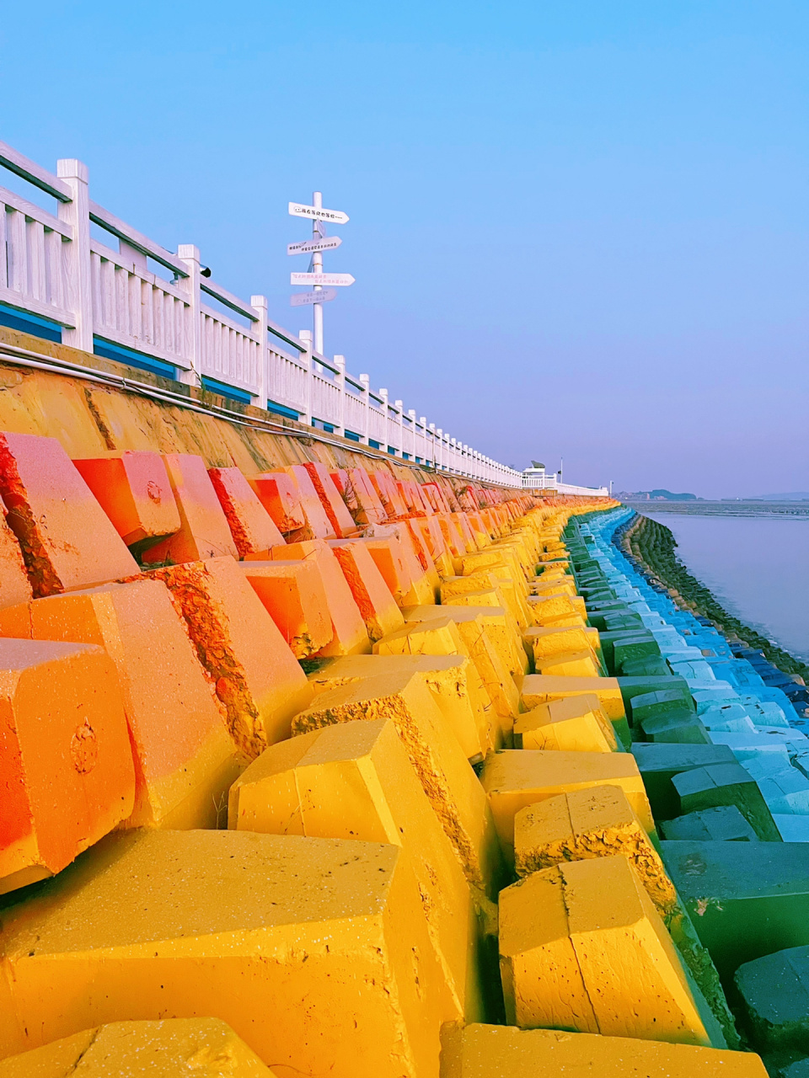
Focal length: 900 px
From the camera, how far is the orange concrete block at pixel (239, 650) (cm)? 317.4 centimetres
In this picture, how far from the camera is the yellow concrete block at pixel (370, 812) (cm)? 261.3 centimetres
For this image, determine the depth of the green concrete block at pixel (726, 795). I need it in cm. 413.5 centimetres
